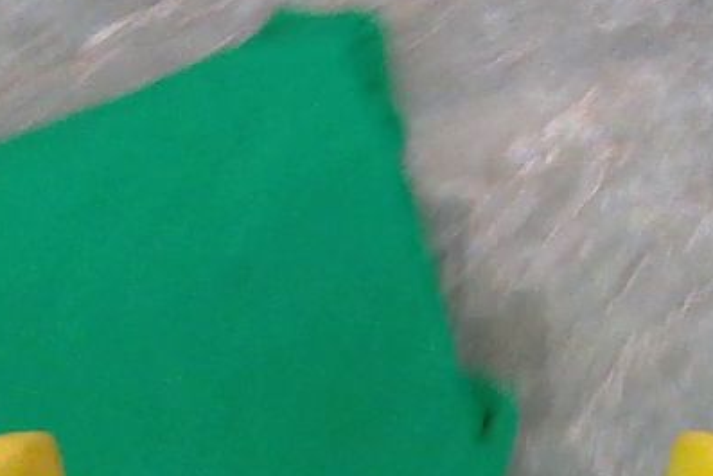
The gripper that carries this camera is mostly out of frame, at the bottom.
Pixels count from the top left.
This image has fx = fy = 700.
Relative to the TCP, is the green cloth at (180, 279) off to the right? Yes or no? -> no
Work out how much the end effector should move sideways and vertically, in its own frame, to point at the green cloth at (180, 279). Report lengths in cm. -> left: 4.8 cm and down: 2.7 cm
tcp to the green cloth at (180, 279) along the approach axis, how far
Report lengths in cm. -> approximately 8.9 cm
